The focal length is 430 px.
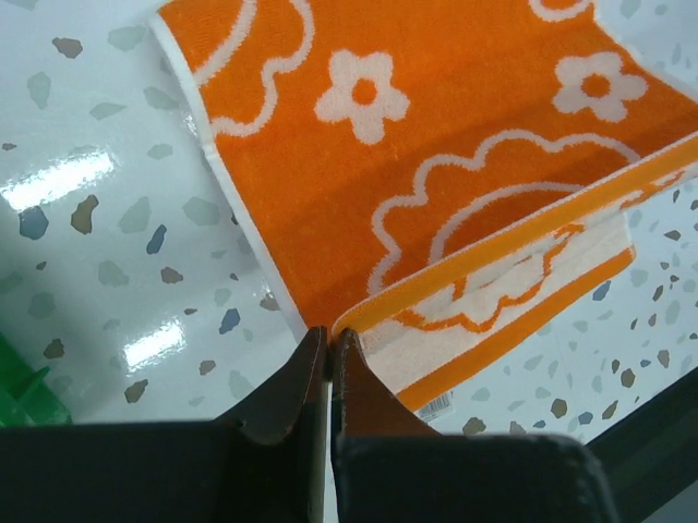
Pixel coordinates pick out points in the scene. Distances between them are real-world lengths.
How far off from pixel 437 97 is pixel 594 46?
0.10m

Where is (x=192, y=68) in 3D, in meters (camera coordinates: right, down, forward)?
(-0.076, -0.091, 0.195)

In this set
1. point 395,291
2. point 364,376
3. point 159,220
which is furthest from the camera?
point 159,220

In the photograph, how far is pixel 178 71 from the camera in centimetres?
19.3

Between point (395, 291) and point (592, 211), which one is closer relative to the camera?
point (395, 291)

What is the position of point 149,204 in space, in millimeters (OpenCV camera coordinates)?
(-103, -30, 212)

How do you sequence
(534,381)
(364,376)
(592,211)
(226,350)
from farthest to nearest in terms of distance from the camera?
(534,381) > (226,350) > (592,211) > (364,376)

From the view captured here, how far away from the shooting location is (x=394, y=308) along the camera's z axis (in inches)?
6.30

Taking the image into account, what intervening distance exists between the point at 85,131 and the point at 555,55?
25.6cm

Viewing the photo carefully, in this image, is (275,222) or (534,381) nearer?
(275,222)

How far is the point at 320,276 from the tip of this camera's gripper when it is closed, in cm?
5.1

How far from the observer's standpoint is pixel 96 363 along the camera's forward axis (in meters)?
0.22

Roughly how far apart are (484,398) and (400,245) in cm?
16.4

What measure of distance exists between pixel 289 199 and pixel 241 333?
0.276 ft

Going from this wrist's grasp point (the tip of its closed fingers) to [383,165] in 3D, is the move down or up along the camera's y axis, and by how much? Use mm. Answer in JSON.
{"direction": "up", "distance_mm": 77}

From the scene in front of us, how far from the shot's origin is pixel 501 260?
0.18m

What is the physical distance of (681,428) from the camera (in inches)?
14.94

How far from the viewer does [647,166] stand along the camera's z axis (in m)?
0.19

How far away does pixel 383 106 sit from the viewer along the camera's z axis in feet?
0.75

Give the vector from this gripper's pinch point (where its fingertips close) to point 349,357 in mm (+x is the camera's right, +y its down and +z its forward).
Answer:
(7, 0, -39)

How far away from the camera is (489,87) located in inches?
9.43

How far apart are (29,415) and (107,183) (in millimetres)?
110

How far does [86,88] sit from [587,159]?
0.815 feet

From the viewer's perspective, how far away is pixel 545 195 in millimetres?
212

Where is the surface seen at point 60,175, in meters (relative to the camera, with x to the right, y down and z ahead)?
(-0.139, -0.042, 0.197)

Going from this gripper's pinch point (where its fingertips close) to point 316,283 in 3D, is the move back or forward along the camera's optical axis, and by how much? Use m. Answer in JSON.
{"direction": "forward", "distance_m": 0.046}

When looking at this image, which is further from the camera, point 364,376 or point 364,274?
point 364,274
